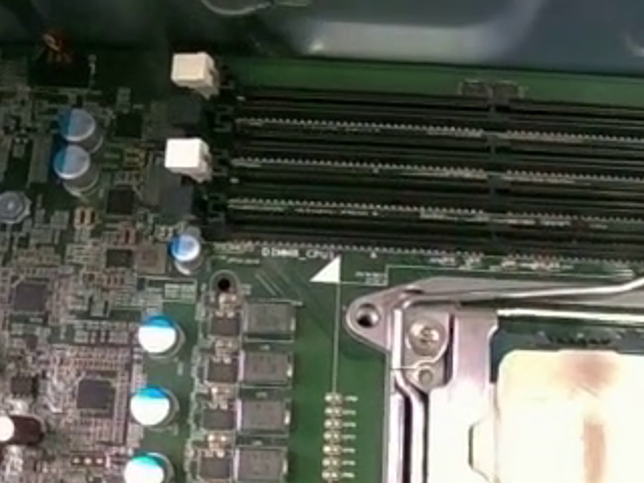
The cpu cover at 592,308 sits 0.175m from the camera.
From the lens, the spot at 256,349 is about 0.173m away.
As far as I can tell, the spot at 395,363 is 0.170m from the camera.
The spot at 304,258 lies at roughly 0.181m from the camera.
As far as I can tell, the spot at 451,63 is 0.198m from the camera.
The picture puts the spot at 113,320 at a depth of 0.176m.
